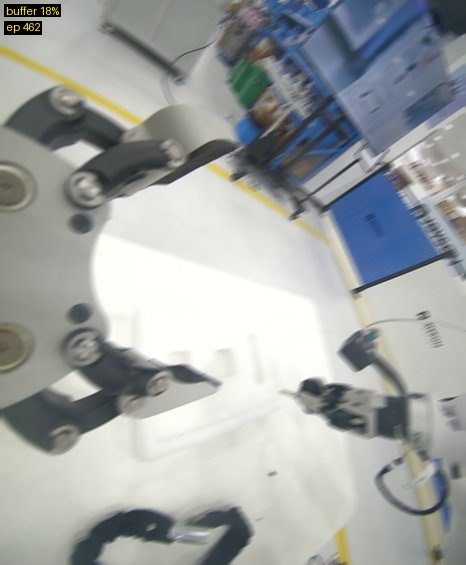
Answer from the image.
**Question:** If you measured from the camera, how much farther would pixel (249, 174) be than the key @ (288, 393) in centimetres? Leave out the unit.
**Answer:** 205

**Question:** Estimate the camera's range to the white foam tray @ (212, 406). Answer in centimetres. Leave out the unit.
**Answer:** 33

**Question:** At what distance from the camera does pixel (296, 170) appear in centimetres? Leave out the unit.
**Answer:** 294

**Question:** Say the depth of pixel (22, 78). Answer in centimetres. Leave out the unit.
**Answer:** 104

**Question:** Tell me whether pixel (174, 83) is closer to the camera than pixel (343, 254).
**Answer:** yes

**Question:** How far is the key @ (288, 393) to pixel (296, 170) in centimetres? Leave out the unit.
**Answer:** 315

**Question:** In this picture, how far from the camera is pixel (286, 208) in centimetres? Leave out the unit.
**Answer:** 269

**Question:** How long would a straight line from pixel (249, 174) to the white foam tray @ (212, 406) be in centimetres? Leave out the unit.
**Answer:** 252

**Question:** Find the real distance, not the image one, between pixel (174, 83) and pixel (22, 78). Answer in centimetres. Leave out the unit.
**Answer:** 169

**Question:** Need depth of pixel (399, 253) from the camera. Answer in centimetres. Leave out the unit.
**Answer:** 264

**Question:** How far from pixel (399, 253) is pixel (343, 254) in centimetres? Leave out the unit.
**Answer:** 81

